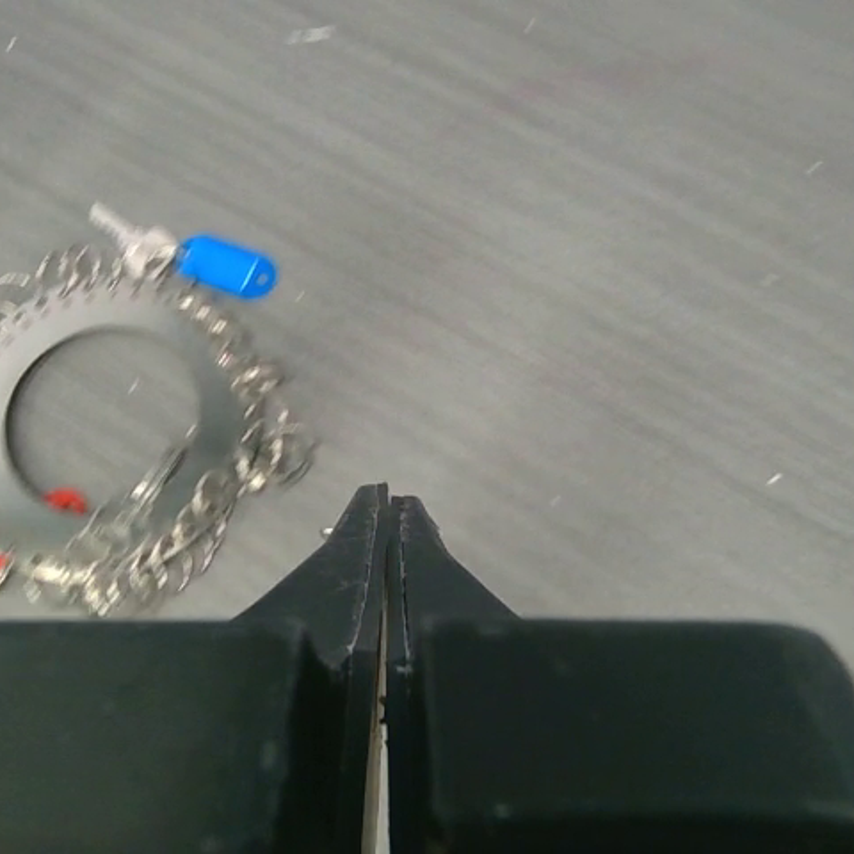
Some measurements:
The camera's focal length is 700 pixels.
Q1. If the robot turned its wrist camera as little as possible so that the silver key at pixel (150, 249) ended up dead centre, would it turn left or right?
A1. left

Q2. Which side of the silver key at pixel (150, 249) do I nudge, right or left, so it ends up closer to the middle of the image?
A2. left

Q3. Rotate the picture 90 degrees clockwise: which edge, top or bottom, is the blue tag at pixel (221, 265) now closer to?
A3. top

